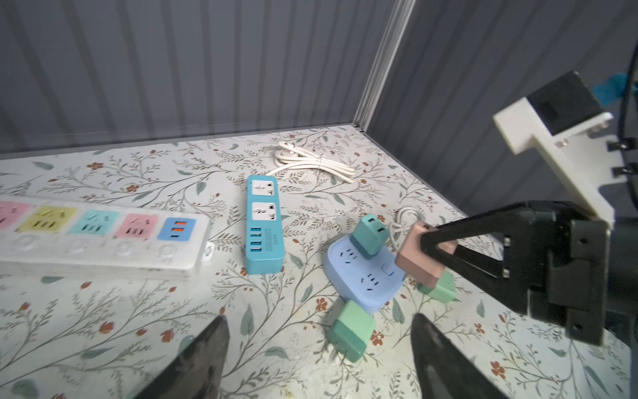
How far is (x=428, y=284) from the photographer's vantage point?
0.214 metres

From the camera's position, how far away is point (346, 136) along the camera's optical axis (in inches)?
25.50

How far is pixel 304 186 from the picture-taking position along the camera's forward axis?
17.45 inches

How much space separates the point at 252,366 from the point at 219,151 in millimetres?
361

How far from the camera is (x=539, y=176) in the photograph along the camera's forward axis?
460 millimetres

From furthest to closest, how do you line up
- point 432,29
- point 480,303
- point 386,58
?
point 386,58 > point 432,29 > point 480,303

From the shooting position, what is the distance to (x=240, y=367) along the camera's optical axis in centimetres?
22.2

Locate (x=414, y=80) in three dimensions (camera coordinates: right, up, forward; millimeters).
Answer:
(262, 307, 620)

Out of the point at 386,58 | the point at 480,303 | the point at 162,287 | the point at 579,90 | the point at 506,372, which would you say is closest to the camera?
the point at 579,90

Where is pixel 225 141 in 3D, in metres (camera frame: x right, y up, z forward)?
(-0.203, 0.117, 0.482)

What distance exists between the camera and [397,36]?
622 millimetres

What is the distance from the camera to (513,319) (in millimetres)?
344

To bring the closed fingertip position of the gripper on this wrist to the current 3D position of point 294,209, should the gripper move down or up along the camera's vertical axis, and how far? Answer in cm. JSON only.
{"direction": "up", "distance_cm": 3.5}

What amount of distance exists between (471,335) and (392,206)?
23.4cm

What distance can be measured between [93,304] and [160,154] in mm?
253

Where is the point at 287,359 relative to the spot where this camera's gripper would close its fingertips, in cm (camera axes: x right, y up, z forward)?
(-3.3, -10.7, 14.3)

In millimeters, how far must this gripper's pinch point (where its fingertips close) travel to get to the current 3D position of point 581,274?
149

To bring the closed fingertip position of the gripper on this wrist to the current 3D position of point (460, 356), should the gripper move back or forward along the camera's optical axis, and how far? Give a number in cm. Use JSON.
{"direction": "back", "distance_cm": 2.4}

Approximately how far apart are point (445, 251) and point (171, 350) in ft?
0.893

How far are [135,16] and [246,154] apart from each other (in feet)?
0.818

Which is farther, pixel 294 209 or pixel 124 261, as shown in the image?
pixel 294 209

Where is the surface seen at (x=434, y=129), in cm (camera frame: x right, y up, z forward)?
(31.2, 17.6, 60.5)

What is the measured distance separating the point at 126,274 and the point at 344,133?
0.563 m

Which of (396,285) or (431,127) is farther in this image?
(431,127)

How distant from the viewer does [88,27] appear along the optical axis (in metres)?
0.319

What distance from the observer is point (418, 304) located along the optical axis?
0.322m
